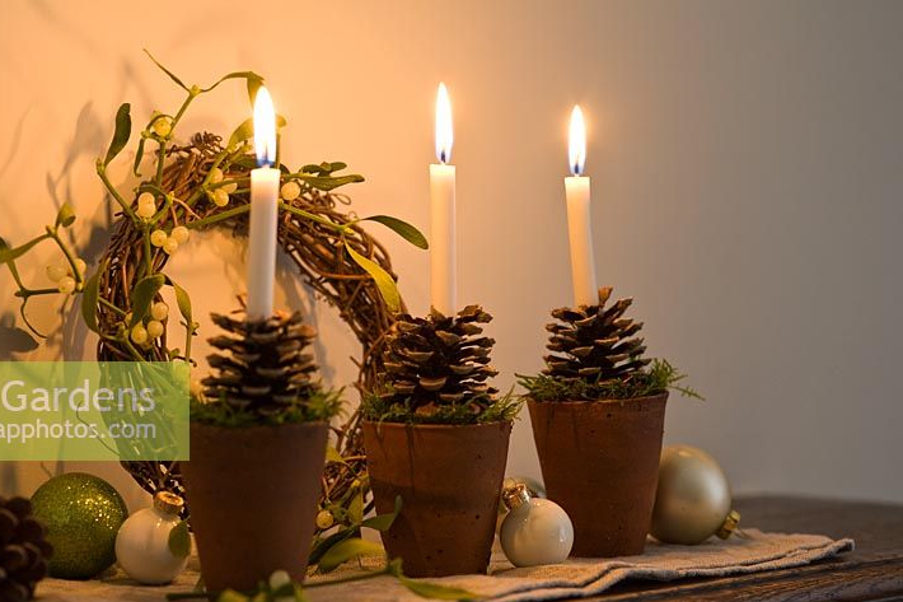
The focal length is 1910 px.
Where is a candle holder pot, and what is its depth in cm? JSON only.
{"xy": [602, 423], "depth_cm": 110.1}
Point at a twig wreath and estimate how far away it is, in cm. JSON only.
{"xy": [223, 206], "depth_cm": 115.9}
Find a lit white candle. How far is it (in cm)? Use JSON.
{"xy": [263, 210], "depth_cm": 97.1}
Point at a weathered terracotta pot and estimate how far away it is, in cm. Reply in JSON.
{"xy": [253, 499], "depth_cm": 95.3}
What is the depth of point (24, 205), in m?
1.132
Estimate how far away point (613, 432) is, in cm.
110.1
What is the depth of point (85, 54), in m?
1.157
